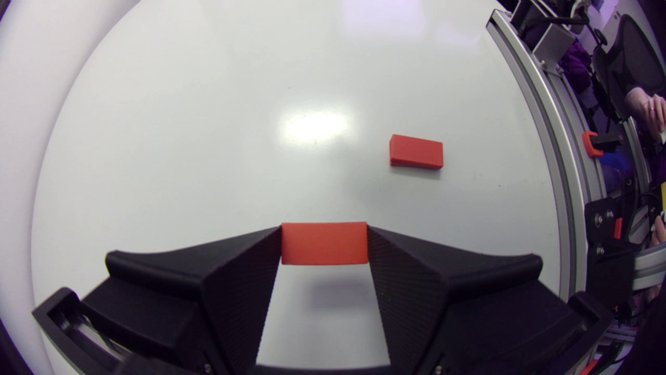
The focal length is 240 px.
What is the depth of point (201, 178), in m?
0.18
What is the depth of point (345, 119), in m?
0.19
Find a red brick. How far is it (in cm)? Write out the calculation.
Pixel: (323, 250)
Edge pixels: (324, 222), (324, 265)
Span in the image = 265 - 222 = 43 px
Physical span ≈ 2.7 cm
Distance from the camera = focal length · physical span / span in the image = 240 · 2.7 / 43 = 15.1 cm
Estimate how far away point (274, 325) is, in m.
0.14
